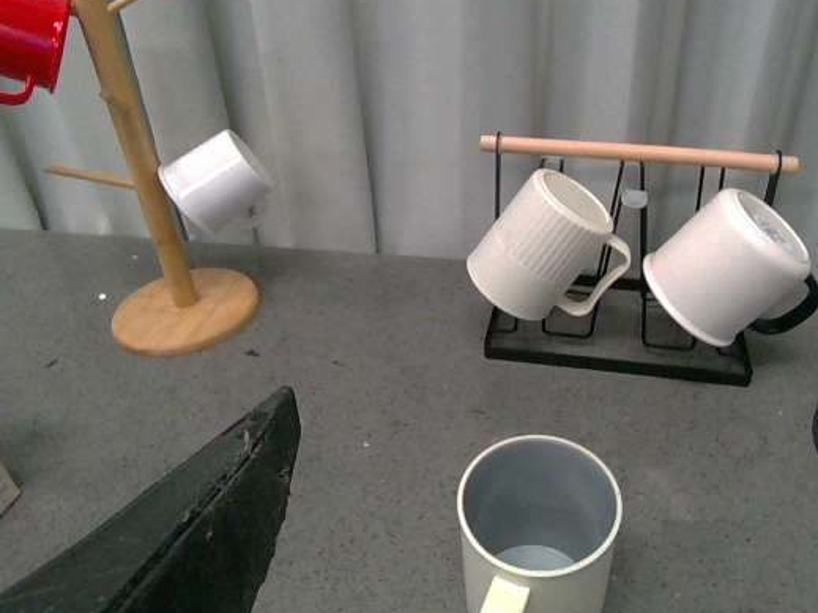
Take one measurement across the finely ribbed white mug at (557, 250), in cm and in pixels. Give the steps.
Physical size ≈ 11.4 cm
Opposite edges: (508, 314), (597, 200)
Apparent size = √((597 - 508)² + (314 - 200)²) = 145 px
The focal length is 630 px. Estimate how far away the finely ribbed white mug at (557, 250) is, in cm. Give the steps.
Depth = focal length · physical size / apparent size = 630 · 11.4 / 145 = 49.5 cm
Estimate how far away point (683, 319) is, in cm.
46.6
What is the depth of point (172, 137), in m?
0.634
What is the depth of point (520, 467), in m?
0.353
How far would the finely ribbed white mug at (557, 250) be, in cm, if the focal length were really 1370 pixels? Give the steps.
Depth = focal length · physical size / apparent size = 1370 · 11.4 / 145 = 107.7 cm
